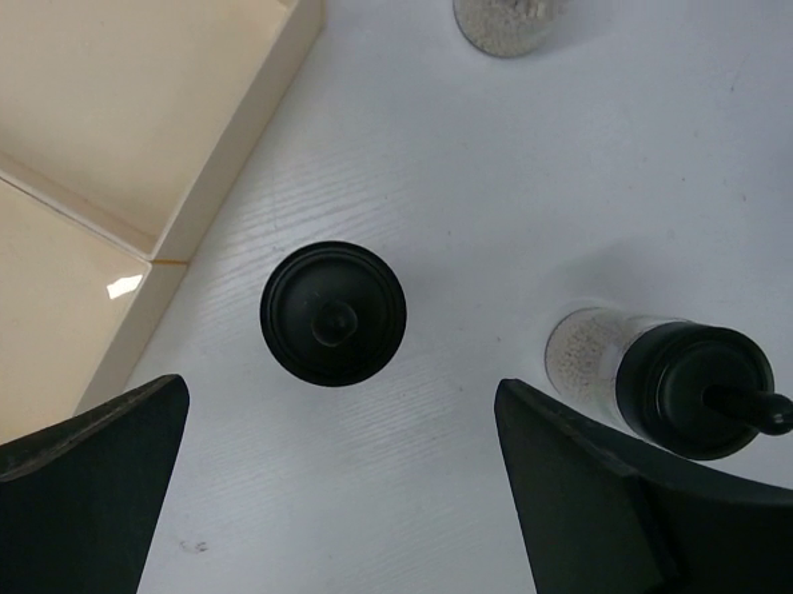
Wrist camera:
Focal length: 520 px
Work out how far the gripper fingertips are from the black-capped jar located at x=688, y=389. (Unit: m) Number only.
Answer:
0.164
